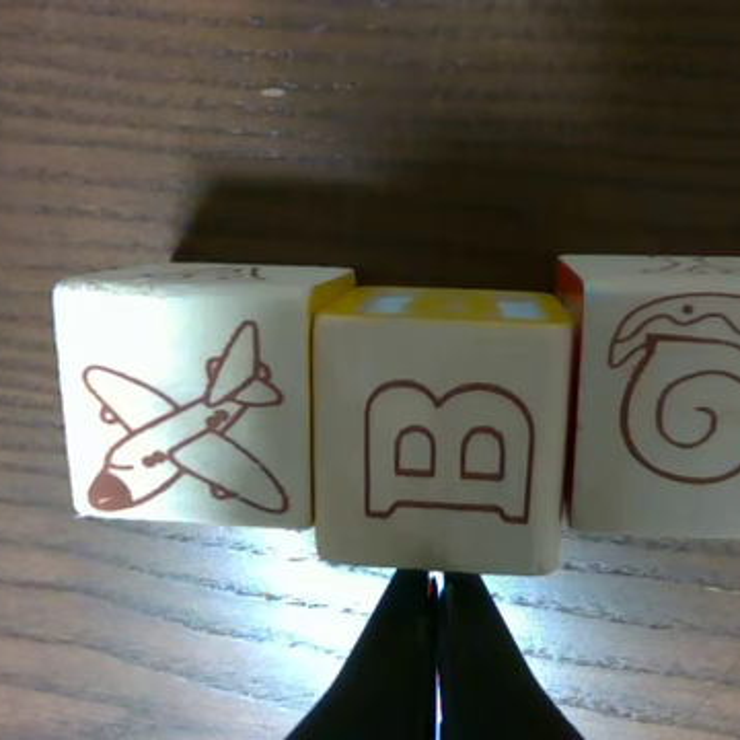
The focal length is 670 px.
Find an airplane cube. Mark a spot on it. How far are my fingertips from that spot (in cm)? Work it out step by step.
Where the fingertips would meet: pixel (422, 612), depth: about 9.5 cm
Airplane cube: pixel (179, 336), depth: about 7.5 cm
Forward = object depth - fingertip depth = 7.5 - 9.5 = -2.0 cm
Right of the fingertips: about -2.7 cm
Down from the fingertips: about -3.8 cm
Straight-line distance = sqrt(forward^2 + right^2 + down^2) = sqrt((-2.0)^2 + (-2.7)^2 + (-3.8)^2) = 5.1 cm
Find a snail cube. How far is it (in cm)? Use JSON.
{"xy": [724, 342], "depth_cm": 7.0}
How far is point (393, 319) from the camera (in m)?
0.073
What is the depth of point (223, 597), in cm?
11.6
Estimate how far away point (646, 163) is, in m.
0.095
